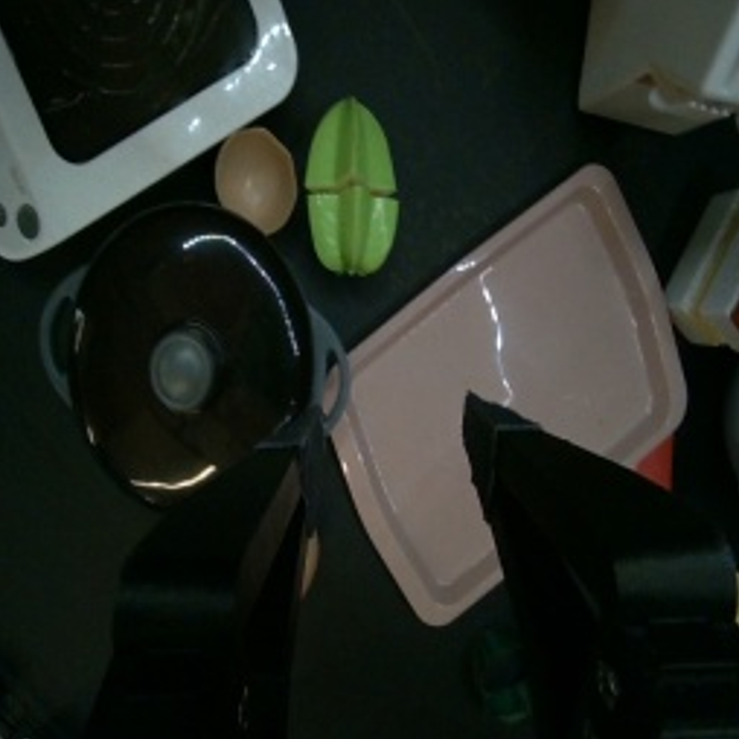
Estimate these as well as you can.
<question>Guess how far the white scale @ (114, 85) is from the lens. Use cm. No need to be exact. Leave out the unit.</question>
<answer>22</answer>
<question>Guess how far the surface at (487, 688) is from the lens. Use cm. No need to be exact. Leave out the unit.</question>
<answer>30</answer>
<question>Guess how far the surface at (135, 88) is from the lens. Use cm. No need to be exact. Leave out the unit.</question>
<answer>22</answer>
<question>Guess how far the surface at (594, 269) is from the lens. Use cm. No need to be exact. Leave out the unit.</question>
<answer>30</answer>
